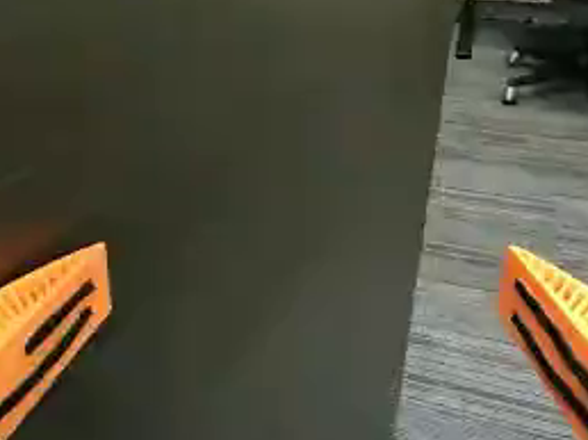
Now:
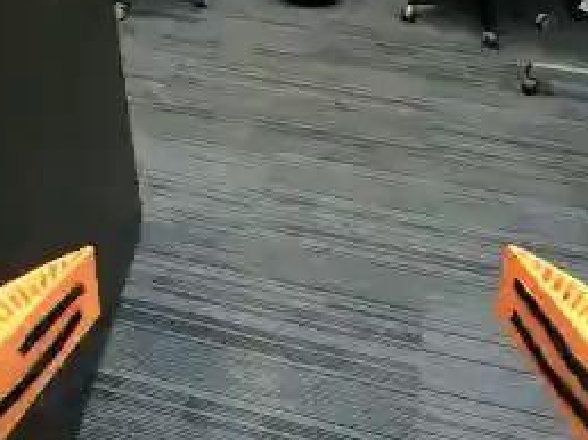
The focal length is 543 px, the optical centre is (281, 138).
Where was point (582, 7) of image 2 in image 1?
out of view
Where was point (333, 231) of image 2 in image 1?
[465, 383]
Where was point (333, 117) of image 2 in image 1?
[443, 225]
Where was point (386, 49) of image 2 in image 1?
[488, 138]
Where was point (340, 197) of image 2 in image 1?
[467, 333]
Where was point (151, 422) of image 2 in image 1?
out of view
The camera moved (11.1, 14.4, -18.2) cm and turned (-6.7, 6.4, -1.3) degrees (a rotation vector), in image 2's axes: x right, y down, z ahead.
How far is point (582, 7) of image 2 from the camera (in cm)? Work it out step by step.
Match in image 1: out of view, so can't triangulate
Depth: about 248.0 cm
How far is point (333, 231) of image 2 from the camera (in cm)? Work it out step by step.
Match in image 1: (465, 383)
Lens distortion: small
Without the rotation = (465, 383) rotated by (6.7, -6.4, 1.3) degrees = (389, 307)
Parallax in y = 307 - 231 = 76 px
Pixels from centre = 307 - 138 = 169 px
Depth = (focal length * move down - pixels from centre * move ahead) / parallax = (543 * 14.4 - 169 * (-18.2)) / 76 = (7819.2 - (-3075.8)) / 76 = 10895 / 76 = 143.4 cm
